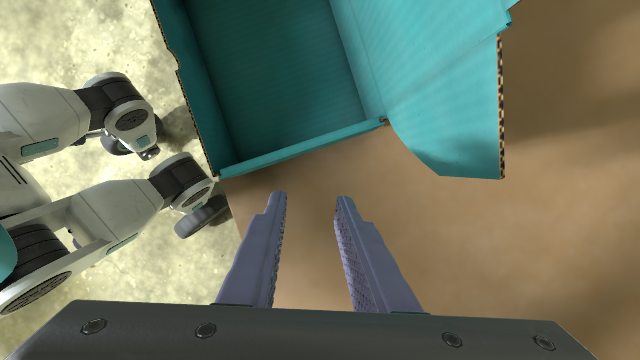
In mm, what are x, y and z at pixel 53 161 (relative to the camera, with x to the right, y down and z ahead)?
(-1097, -76, 1168)

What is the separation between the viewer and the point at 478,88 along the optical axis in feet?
0.455

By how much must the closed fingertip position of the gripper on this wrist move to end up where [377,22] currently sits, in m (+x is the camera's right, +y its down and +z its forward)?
(0.053, -0.148, 0.021)

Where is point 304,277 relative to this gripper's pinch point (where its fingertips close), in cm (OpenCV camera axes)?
(-1.4, 10.7, 16.7)

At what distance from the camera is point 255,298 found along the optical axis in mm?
92

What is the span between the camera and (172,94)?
3.728 ft

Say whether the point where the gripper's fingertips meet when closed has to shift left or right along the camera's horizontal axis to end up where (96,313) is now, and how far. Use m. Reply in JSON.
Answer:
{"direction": "left", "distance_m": 0.046}

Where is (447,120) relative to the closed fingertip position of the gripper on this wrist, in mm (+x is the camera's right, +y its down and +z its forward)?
(85, -58, -32)

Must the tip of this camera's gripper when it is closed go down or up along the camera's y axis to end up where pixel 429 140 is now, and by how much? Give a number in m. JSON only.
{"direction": "up", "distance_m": 0.050}

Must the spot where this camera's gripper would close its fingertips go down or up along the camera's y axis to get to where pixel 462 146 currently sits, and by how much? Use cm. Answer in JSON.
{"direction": "up", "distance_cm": 4.1}

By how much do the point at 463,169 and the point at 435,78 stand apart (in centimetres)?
5.8

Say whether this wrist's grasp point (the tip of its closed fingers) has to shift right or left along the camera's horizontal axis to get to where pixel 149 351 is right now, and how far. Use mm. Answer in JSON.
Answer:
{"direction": "left", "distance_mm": 28}

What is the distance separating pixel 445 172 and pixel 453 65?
0.246 feet

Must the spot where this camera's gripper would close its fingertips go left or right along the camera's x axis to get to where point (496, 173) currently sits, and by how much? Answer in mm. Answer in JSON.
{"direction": "right", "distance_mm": 98}

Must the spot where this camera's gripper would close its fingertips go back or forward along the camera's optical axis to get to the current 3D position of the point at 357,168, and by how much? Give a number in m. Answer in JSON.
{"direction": "forward", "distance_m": 0.155}

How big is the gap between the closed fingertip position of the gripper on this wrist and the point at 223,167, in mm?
151

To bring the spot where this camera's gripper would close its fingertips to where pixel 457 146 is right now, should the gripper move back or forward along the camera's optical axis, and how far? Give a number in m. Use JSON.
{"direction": "back", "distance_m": 0.034}

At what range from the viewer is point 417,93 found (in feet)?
0.662

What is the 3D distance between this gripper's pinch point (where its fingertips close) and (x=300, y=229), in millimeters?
169

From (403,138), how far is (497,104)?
0.410ft
